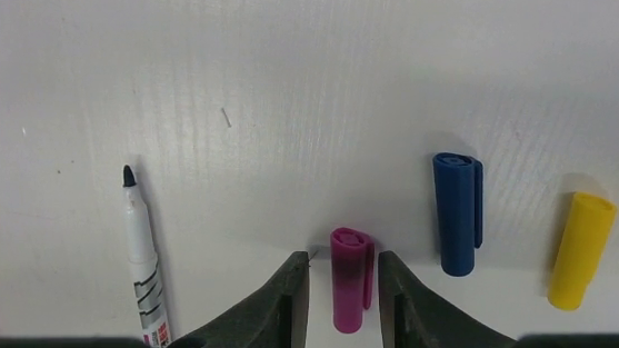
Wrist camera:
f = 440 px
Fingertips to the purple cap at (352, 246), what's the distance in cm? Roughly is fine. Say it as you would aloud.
one centimetre
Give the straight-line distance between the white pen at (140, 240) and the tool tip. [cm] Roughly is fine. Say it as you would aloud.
seven centimetres
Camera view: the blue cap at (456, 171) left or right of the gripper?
right
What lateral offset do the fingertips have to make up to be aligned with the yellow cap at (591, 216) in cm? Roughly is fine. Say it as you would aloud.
right: seven centimetres
